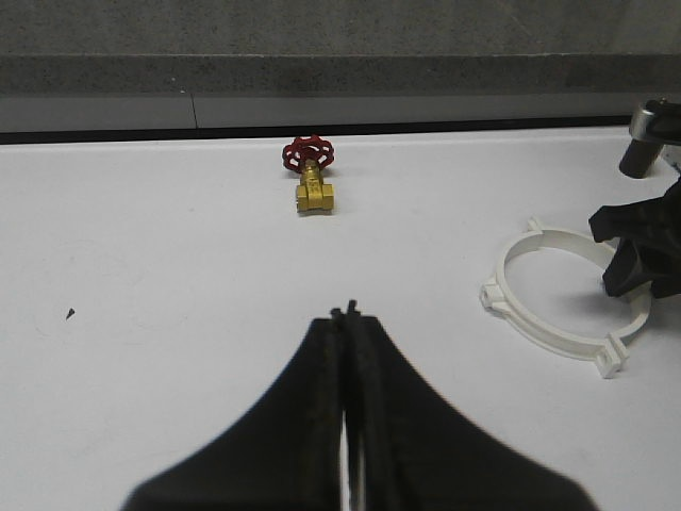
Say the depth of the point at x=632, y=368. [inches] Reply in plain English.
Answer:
Close to 15.4 inches.
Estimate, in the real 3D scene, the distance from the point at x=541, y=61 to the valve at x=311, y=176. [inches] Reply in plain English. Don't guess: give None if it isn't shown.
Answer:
About 11.1 inches, straight-line.
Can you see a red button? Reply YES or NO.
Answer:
NO.
